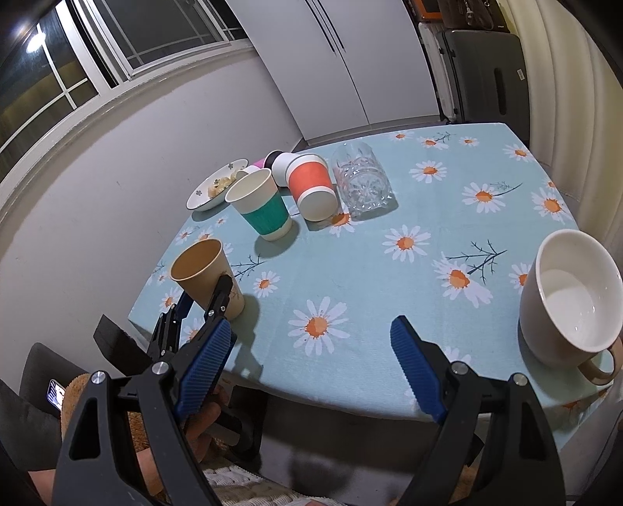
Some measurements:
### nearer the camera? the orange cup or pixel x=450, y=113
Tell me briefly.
Closer: the orange cup

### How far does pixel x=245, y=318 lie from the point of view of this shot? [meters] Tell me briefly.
Around 0.288 metres.

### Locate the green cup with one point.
x=261, y=204

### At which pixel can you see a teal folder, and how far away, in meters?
I don't see the teal folder anywhere in the frame.

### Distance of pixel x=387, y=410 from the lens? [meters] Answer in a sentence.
That's 0.159 metres.

